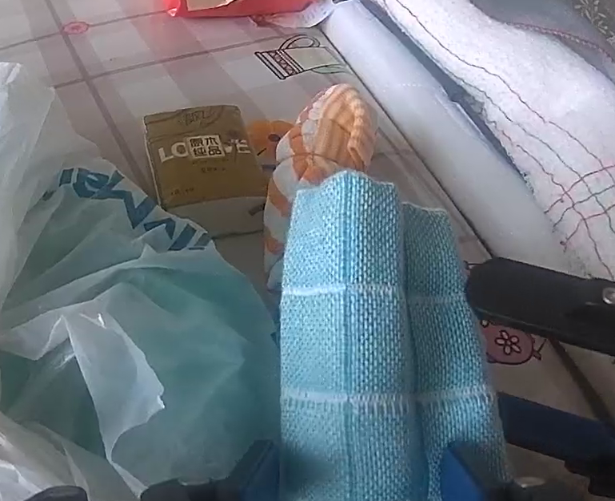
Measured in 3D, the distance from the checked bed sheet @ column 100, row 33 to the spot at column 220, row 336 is 34 centimeters.
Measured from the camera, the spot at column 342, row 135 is 29 centimeters away.
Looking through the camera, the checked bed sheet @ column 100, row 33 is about 41 centimeters away.
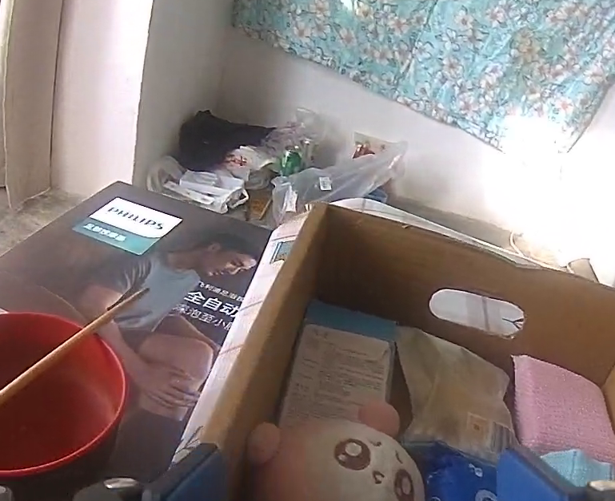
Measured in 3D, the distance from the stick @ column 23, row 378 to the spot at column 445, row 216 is 184 centimeters.
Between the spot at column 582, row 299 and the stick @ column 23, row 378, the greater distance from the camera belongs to the spot at column 582, row 299.
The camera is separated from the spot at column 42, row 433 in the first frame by 13 centimeters.
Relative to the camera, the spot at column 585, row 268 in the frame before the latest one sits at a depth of 29 centimeters.
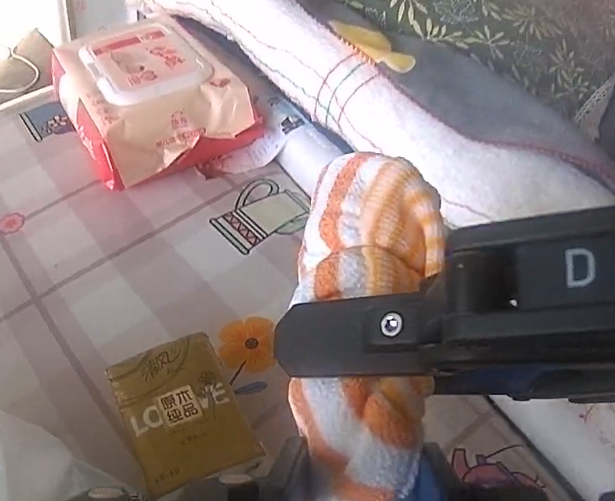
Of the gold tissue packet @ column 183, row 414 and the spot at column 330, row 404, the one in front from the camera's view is the spot at column 330, row 404.
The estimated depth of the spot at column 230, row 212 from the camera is 38 centimeters.
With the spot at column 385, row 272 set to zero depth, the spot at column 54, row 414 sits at 14 centimeters.
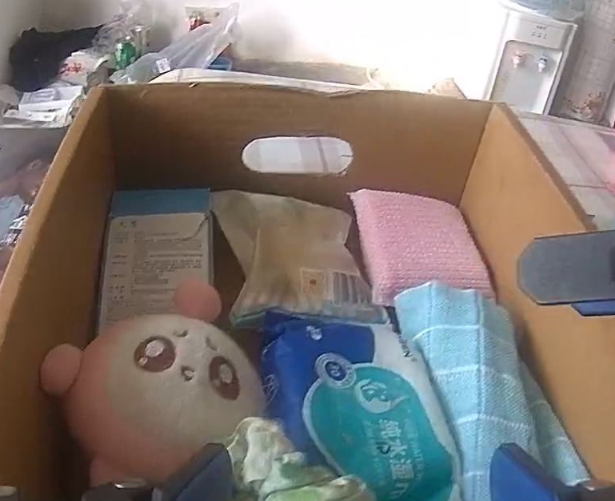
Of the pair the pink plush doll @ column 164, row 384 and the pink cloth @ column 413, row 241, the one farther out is the pink cloth.
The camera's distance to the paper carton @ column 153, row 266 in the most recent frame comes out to 37 centimeters.
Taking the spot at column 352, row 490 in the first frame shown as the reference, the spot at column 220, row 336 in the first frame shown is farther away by 3 centimeters.
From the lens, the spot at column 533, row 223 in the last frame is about 35 centimeters away.
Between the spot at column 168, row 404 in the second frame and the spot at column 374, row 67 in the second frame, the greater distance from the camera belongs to the spot at column 374, row 67 in the second frame.
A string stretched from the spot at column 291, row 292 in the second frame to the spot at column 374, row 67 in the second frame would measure 172 centimeters.
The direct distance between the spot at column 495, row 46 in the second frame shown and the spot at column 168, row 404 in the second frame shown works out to 172 centimeters.
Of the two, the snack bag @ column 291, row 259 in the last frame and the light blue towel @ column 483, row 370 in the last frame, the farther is the snack bag.
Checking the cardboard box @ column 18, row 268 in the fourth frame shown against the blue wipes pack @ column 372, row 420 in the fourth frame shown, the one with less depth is the cardboard box.
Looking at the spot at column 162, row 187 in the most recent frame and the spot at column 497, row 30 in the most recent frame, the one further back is the spot at column 497, row 30 in the most recent frame.
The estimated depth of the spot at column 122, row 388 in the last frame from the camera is 25 centimeters.
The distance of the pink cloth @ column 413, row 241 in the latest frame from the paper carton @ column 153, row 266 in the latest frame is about 17 centimeters.
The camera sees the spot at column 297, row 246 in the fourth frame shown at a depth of 38 centimeters.
